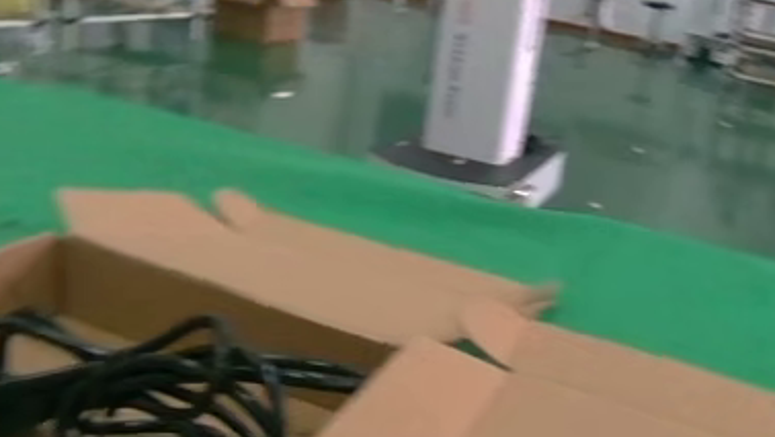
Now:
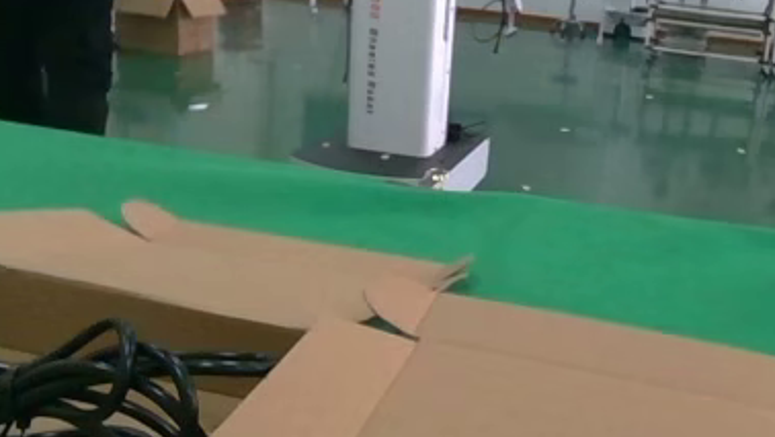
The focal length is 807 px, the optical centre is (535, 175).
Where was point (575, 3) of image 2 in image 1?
[658, 23]
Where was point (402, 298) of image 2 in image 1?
[492, 322]
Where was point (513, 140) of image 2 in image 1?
[586, 156]
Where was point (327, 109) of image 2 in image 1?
[404, 108]
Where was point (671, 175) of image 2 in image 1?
[742, 206]
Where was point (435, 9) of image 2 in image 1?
[523, 19]
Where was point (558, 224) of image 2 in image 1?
[645, 254]
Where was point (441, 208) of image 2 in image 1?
[524, 225]
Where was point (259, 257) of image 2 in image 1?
[344, 259]
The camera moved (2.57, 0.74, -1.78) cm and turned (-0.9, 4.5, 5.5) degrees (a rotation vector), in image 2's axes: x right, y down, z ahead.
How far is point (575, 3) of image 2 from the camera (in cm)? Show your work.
Same point in image 1: (658, 23)
Lens distortion: small
With the camera's turn undone = (658, 23) rotated by (0.9, -4.5, -5.5) degrees = (579, 3)
Parallax in x = 579 - 575 = 4 px, too small to triangulate
Estimated depth ≈ 653.8 cm
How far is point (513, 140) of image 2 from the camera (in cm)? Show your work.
Same point in image 1: (586, 156)
Lens distortion: small
With the camera's turn undone = (586, 156) rotated by (0.9, -4.5, -5.5) degrees = (520, 142)
Parallax in x = 520 - 513 = 7 px, too small to triangulate
Estimated depth ≈ 395.8 cm
